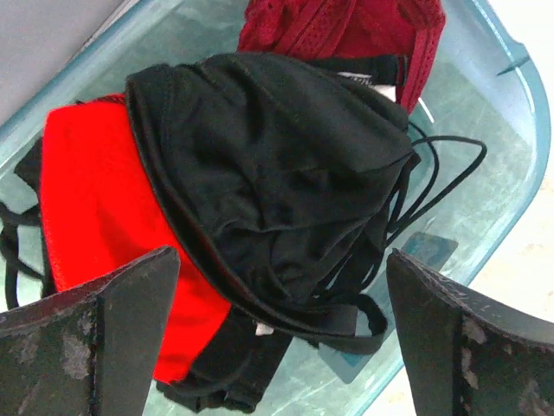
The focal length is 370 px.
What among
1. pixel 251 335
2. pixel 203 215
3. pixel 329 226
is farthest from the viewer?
pixel 251 335

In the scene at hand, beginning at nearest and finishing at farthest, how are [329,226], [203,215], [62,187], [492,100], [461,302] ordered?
[461,302], [62,187], [203,215], [329,226], [492,100]

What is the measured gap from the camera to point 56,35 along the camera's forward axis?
0.782 feet

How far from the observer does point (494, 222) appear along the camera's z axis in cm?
34.0

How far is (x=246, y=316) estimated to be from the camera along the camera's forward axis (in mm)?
228

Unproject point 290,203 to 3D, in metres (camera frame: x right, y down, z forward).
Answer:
(0.007, -0.002, 0.189)

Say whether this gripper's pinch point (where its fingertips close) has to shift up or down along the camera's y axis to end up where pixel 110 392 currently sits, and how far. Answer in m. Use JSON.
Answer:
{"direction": "down", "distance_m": 0.029}

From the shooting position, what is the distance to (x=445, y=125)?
1.059ft

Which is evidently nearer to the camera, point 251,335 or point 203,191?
point 203,191

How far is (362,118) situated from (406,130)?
0.033m

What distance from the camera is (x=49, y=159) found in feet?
0.517

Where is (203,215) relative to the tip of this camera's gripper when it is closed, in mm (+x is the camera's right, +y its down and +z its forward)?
(-37, -15, 32)

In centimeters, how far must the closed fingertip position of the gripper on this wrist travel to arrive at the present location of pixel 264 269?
5.3

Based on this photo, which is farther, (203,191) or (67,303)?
(203,191)

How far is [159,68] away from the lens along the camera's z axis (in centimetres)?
16.6

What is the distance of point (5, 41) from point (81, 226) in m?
0.134

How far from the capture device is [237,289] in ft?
0.658

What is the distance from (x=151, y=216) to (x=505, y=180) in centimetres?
31.9

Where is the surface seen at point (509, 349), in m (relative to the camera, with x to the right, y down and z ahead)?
(0.040, 0.024, 0.061)

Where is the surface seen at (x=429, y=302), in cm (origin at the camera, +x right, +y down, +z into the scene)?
(4.1, 2.5, 9.8)

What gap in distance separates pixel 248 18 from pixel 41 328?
21.1cm

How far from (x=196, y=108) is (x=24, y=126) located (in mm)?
156

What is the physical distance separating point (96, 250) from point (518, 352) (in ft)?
0.537

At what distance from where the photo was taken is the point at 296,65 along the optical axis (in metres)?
0.179

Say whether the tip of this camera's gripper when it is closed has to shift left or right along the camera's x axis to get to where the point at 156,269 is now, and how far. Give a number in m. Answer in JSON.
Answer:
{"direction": "left", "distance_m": 0.042}

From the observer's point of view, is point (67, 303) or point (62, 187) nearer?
point (67, 303)

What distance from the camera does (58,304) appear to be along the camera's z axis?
0.294ft
